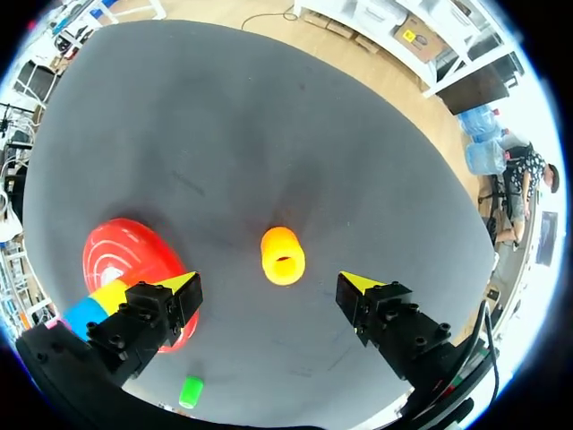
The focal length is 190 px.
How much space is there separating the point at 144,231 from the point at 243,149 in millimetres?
131

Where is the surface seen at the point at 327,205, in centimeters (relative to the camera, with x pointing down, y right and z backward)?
(-0.3, 4.9, -17.4)

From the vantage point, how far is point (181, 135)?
0.163 meters

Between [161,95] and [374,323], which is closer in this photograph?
[374,323]

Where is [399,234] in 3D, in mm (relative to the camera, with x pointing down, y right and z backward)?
(28, 141, -180)

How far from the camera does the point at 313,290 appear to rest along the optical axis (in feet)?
0.587

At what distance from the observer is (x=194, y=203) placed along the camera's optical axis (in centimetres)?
16.8

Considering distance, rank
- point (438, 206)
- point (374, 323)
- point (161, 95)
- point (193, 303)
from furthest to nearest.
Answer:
point (438, 206) → point (161, 95) → point (193, 303) → point (374, 323)

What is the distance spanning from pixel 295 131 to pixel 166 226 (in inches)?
6.15

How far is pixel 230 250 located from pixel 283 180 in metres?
0.081

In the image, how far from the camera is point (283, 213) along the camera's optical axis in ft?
0.565

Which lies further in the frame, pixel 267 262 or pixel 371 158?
pixel 371 158

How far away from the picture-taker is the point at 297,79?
164 millimetres

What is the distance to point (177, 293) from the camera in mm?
78

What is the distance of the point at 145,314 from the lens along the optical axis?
0.055 metres

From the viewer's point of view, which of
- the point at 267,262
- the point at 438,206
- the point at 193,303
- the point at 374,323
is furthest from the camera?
the point at 438,206

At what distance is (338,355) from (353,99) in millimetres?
317

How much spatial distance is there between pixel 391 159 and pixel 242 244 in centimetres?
18.0

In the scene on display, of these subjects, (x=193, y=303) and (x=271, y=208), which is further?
(x=271, y=208)

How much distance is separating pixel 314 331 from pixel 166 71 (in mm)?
357

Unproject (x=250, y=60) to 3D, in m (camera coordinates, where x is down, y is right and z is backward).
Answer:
(-0.164, -0.028, -0.160)

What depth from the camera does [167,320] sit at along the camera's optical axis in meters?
0.064

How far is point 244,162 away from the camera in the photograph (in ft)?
0.550
